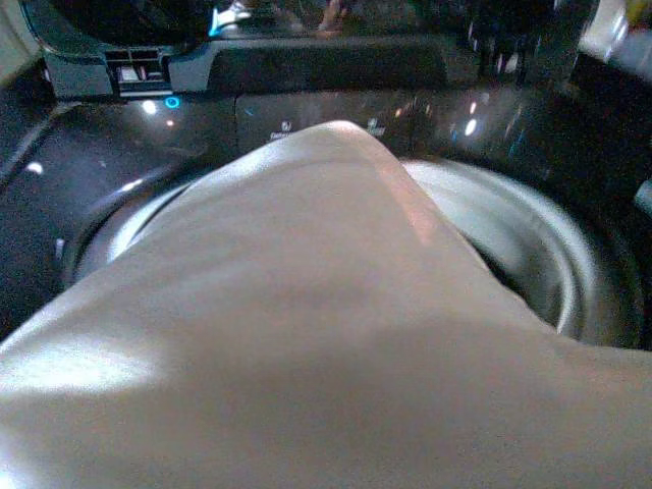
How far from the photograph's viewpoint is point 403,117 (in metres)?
0.44

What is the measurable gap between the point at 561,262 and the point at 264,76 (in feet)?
1.14

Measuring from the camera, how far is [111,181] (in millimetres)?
409

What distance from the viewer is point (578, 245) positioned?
396 mm

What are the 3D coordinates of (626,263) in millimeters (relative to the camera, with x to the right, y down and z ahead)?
(259, 20, 355)

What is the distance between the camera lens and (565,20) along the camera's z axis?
0.39 meters

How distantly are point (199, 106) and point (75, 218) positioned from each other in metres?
0.16

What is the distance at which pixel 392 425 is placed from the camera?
0.243 ft

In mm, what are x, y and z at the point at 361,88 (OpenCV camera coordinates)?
(36, -156, 424)

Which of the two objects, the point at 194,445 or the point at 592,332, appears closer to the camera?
the point at 194,445

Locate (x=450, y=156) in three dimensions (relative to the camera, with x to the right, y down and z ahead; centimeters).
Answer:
(14.0, -9.4, 46.3)

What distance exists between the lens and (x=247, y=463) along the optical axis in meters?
0.07

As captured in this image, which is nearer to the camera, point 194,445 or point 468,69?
point 194,445

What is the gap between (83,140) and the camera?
38.5 centimetres

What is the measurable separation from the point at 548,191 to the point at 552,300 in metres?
0.12

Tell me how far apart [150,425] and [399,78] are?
0.42 metres

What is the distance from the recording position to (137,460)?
0.227ft

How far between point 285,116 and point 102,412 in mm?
388

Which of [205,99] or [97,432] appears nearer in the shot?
[97,432]

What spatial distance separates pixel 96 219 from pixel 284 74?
0.23m

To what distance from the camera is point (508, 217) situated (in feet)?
1.51
